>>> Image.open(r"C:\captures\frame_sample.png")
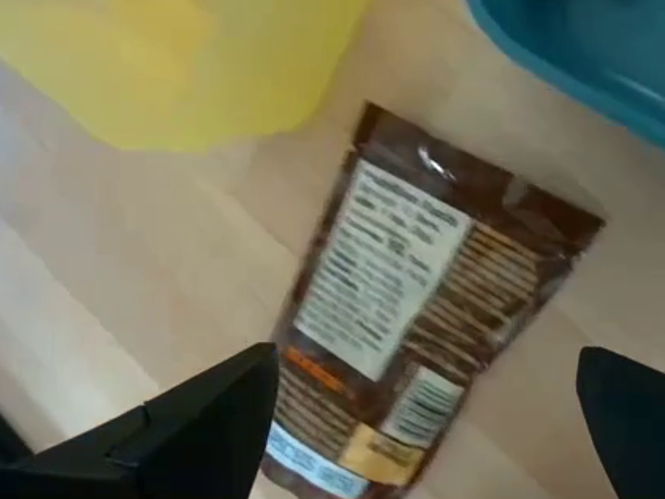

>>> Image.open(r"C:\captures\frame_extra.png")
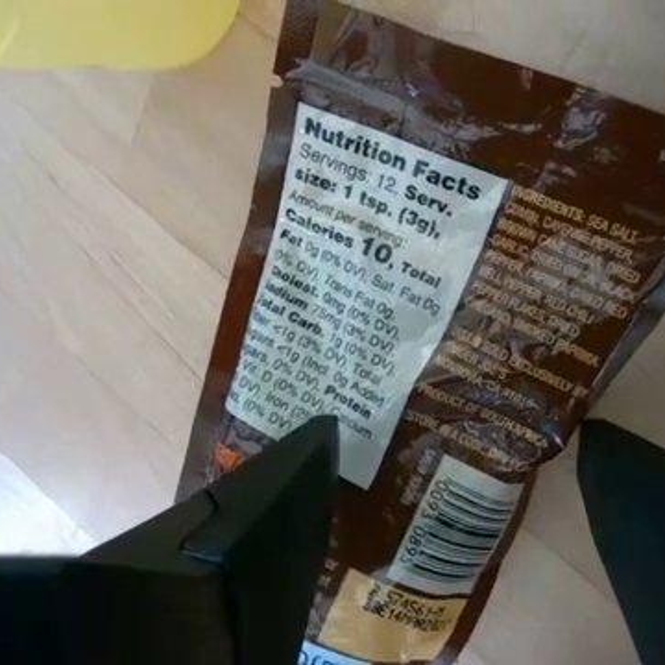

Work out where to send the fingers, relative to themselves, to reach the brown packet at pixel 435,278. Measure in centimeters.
left: 0.5cm; up: 3.1cm; forward: 0.2cm

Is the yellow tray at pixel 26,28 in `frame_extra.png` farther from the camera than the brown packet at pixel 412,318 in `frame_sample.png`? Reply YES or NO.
NO

